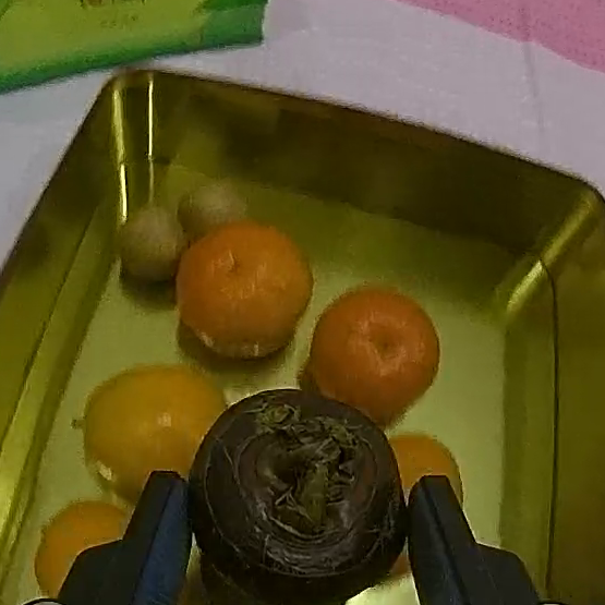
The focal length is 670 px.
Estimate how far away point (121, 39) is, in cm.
26.4
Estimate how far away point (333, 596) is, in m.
0.111
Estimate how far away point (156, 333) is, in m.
0.218
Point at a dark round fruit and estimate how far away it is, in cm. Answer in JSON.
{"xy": [293, 500], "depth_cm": 11.0}
